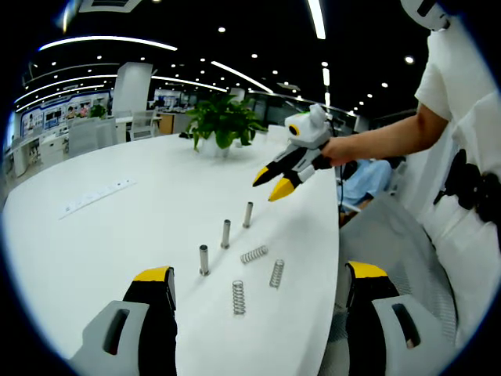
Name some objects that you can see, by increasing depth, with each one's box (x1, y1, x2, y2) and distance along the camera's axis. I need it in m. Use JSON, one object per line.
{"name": "metal spring", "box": [232, 280, 246, 315], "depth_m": 0.190}
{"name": "metal pin", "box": [200, 244, 210, 277], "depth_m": 0.217}
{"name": "metal spring", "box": [269, 259, 284, 288], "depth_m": 0.263}
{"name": "metal pin", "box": [221, 219, 231, 249], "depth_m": 0.284}
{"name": "metal spring", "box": [240, 245, 269, 264], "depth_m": 0.290}
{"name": "metal pin", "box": [243, 202, 253, 228], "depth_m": 0.351}
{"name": "green potted plant", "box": [186, 95, 267, 157], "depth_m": 0.615}
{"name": "white office chair", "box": [130, 110, 156, 141], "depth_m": 2.354}

